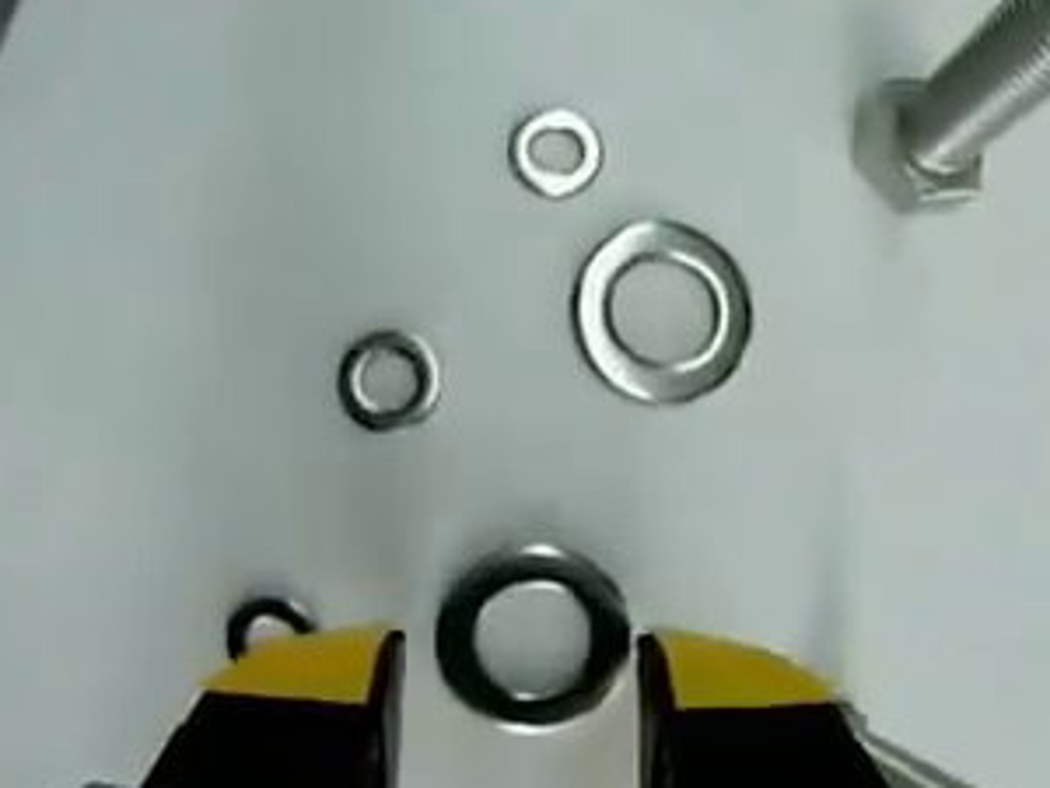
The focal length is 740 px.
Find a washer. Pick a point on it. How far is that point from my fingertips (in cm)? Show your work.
Where the fingertips would meet: pixel (510, 649), depth ≈ 12.5 cm
Washer: pixel (645, 243), depth ≈ 14.2 cm
Forward = object depth - fingertip depth = 14.2 - 12.5 = 1.7 cm
Right of the fingertips ≈ 2.7 cm
Down from the fingertips ≈ -7.5 cm
Straight-line distance = sqrt(forward^2 + right^2 + down^2) = sqrt(1.7^2 + 2.7^2 + (-7.5)^2) = 8.2 cm
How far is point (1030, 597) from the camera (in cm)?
12.4
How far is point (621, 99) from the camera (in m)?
0.150
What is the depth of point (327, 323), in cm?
13.8
